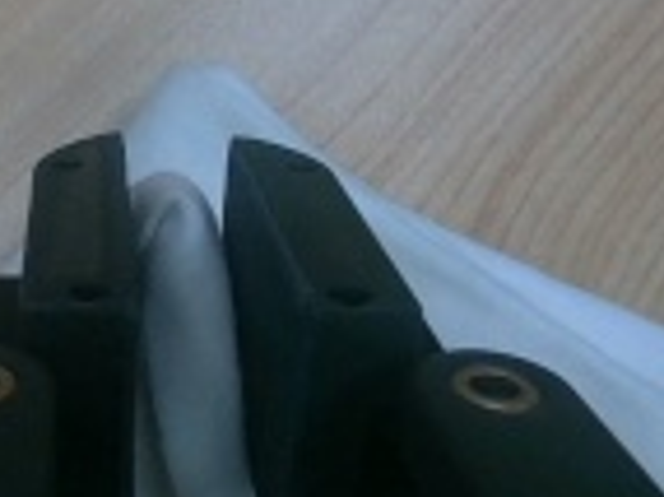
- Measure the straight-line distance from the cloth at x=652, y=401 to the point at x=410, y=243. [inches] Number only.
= 1.3
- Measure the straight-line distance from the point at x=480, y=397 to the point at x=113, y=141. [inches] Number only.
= 2.1
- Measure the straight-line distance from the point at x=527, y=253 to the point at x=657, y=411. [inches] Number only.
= 1.4
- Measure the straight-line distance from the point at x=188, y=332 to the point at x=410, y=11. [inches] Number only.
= 3.3
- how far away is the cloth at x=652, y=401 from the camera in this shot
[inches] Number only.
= 4.8
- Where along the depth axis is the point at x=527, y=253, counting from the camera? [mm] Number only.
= 152
